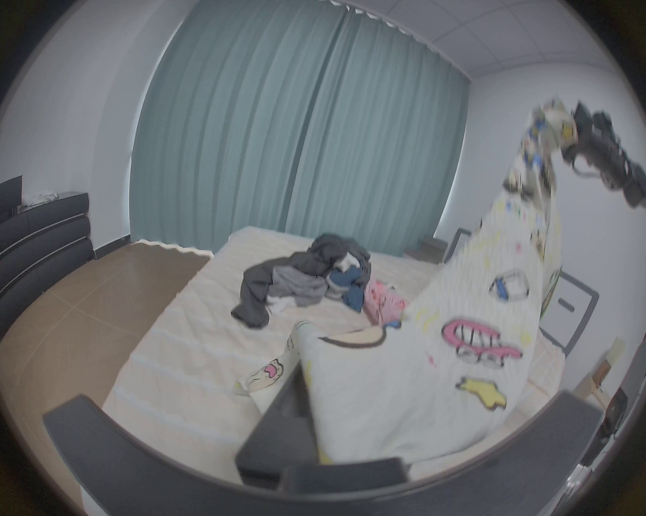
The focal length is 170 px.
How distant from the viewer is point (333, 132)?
1244 mm

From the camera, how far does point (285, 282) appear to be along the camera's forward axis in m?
0.451

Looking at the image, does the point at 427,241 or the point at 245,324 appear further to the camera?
the point at 427,241

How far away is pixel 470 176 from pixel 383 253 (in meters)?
1.323

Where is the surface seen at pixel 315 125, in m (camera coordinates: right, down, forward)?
(-0.053, -1.064, 1.196)

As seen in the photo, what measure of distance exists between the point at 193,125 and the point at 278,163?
841 millimetres

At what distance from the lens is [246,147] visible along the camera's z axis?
117.9 centimetres

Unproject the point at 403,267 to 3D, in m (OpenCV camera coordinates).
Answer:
(0.585, 0.070, 1.179)

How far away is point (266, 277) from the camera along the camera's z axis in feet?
1.438

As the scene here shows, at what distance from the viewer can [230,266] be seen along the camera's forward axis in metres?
0.603

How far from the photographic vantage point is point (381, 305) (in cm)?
50.2

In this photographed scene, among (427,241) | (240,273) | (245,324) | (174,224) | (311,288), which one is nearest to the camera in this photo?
(245,324)

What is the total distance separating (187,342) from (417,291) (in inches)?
37.25

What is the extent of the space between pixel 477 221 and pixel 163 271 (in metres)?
2.817

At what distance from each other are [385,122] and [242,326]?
1.816m

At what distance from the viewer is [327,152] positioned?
1.299m

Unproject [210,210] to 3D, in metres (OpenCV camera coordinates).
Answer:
(-0.986, -0.416, 1.340)

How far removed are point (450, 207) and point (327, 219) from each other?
1.467 m

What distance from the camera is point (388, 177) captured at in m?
1.478

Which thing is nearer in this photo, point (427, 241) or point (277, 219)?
point (277, 219)

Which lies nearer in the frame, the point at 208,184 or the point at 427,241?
the point at 208,184

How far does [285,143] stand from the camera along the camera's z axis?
1211 millimetres

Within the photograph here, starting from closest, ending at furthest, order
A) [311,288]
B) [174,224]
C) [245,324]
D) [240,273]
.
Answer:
[245,324] → [311,288] → [240,273] → [174,224]
